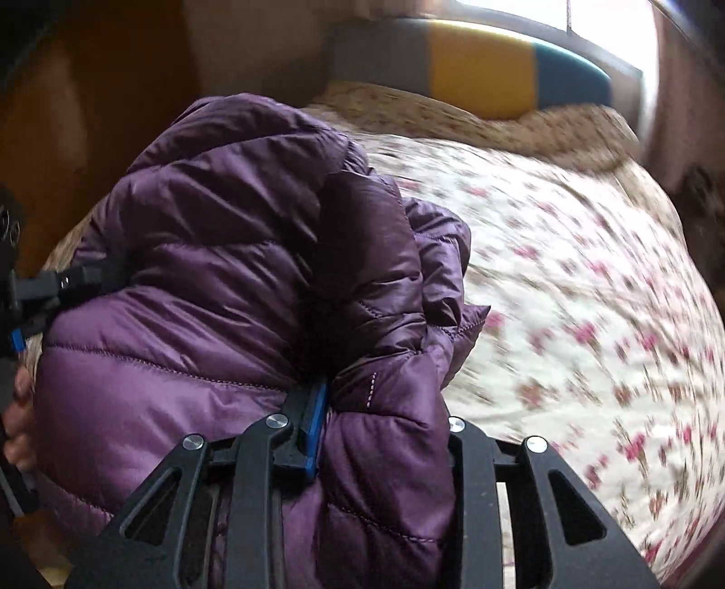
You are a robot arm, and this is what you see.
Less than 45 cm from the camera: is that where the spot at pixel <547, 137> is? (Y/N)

N

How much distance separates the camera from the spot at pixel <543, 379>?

17.5 cm

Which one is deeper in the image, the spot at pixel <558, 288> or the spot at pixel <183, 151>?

the spot at pixel <558, 288>

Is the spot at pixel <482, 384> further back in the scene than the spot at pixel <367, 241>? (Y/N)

Y

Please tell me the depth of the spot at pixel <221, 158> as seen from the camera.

10.9 cm

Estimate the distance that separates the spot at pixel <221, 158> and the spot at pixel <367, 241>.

8.5 cm

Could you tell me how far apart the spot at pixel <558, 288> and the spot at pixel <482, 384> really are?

14.1 cm

